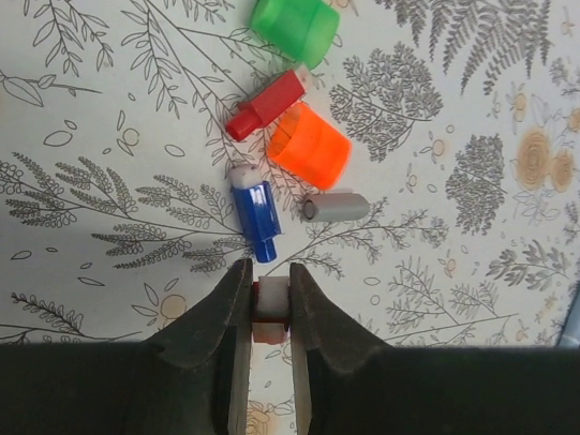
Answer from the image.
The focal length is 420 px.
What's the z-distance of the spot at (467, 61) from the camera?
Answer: 9.4in.
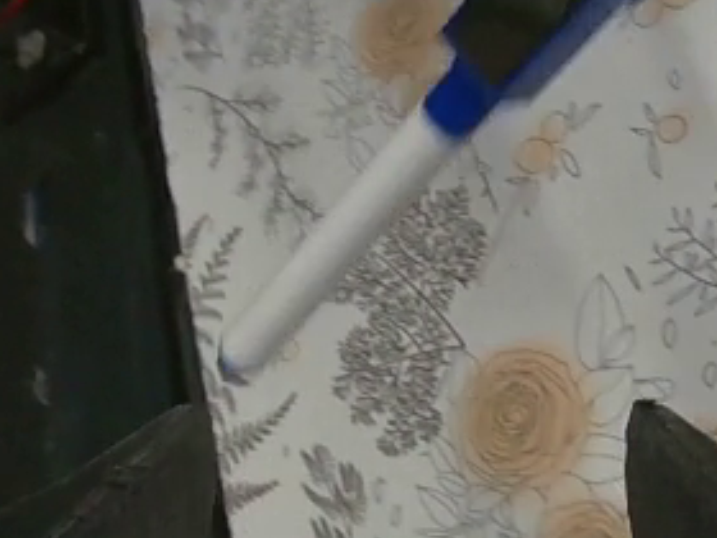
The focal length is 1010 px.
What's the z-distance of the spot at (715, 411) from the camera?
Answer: 9.3in.
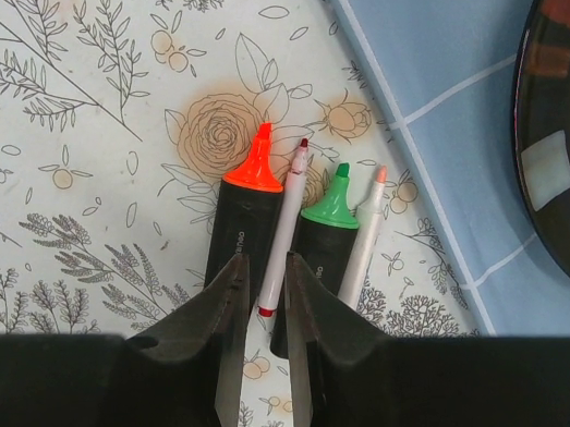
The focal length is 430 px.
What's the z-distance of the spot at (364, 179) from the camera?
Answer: 7.9in.
